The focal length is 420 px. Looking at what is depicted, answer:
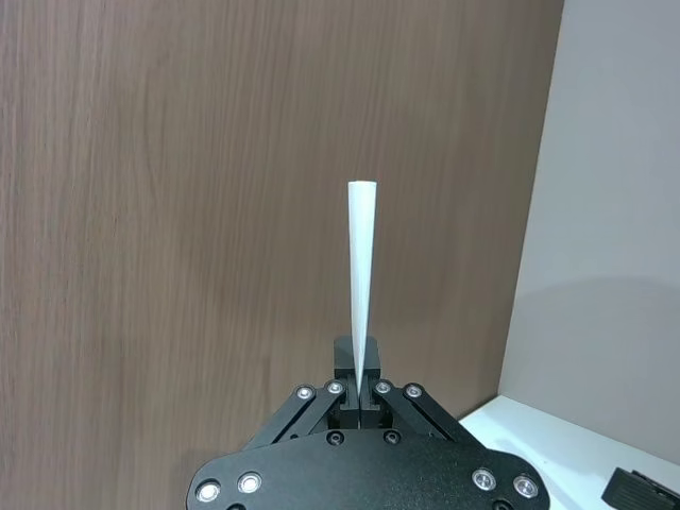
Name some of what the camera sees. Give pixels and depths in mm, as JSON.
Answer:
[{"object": "straw", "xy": [361, 276], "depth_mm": 155}]

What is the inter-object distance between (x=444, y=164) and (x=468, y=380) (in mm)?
373

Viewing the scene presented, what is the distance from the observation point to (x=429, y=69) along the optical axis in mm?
440

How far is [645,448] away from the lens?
0.62m

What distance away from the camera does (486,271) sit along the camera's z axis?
2.115ft

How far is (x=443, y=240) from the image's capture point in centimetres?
53.0

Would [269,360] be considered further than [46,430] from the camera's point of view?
Yes

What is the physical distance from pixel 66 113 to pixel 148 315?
12.7 centimetres

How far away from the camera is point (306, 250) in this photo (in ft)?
1.19

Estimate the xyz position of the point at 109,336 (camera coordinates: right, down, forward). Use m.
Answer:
(-0.141, 0.048, 0.255)

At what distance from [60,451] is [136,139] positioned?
190mm

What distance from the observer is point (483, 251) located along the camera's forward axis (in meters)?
0.62

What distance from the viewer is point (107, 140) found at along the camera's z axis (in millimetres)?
234

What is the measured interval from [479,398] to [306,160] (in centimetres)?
57.0

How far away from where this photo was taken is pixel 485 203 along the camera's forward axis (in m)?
0.59

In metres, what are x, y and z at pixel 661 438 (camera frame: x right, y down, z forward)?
(0.463, 0.260, 0.596)

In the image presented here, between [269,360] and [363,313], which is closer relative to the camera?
[363,313]

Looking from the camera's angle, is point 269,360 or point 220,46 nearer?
point 220,46
